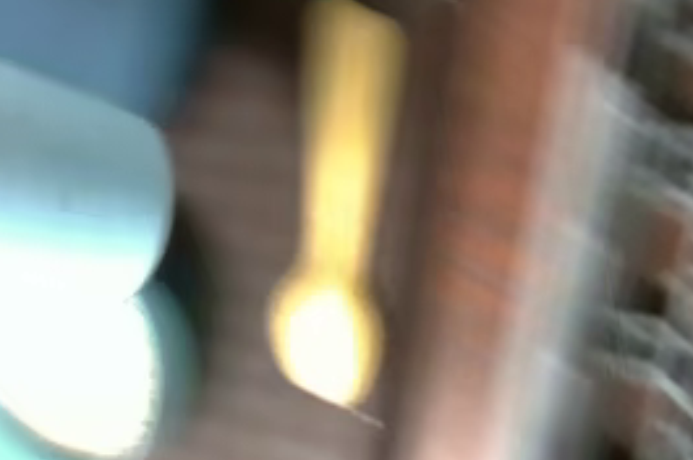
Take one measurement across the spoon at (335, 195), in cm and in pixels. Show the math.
True size ≈ 16.4 cm
Edges: (320, 396), (351, 0)
Size in pixels = √((351 − 320)² + (396 − 0)²) = 397 px
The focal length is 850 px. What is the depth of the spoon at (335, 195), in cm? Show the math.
Depth = focal length × true size / size in pixels = 850 × 16.4 / 397 = 35.1 cm
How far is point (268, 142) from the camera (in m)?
0.364
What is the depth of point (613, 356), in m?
0.310
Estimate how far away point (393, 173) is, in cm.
34.6
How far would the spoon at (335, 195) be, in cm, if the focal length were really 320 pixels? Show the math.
Depth = focal length × true size / size in pixels = 320 × 16.4 / 397 = 13.2 cm
